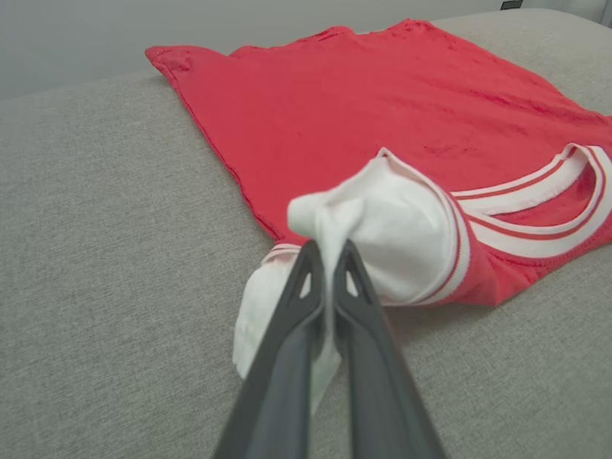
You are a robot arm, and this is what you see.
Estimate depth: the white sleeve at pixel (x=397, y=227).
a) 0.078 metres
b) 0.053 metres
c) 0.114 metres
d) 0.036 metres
c)
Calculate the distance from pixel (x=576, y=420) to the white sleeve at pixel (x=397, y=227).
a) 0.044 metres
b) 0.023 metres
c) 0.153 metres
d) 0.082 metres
c)
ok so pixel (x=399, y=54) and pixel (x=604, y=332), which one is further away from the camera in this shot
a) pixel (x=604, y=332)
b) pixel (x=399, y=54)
b)
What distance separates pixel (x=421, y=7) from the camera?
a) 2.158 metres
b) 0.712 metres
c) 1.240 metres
b)
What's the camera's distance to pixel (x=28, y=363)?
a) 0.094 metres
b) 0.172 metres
b)
